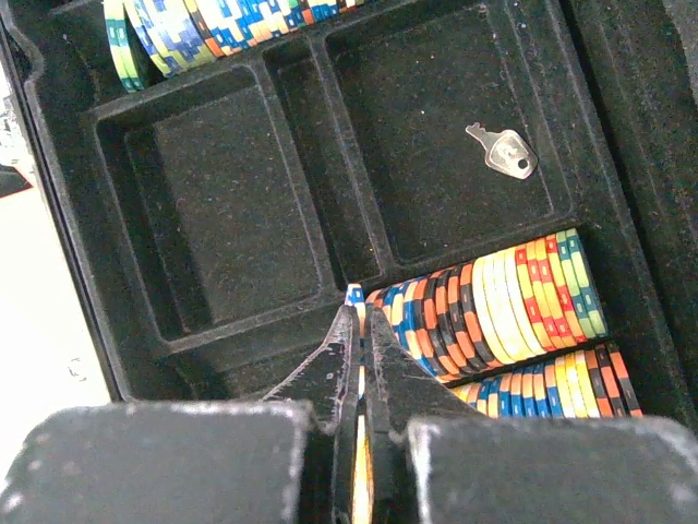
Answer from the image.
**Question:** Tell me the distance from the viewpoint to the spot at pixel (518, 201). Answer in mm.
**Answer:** It's roughly 188 mm from the lens.

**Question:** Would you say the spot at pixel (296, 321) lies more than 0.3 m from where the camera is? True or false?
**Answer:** false

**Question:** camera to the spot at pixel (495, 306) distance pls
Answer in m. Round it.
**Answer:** Depth: 0.15 m.

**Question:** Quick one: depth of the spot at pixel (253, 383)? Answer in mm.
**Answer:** Estimated at 201 mm.

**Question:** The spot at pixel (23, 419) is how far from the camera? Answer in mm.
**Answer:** That's 226 mm.

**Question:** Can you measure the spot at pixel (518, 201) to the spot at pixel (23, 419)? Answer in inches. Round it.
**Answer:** The distance is about 10 in.

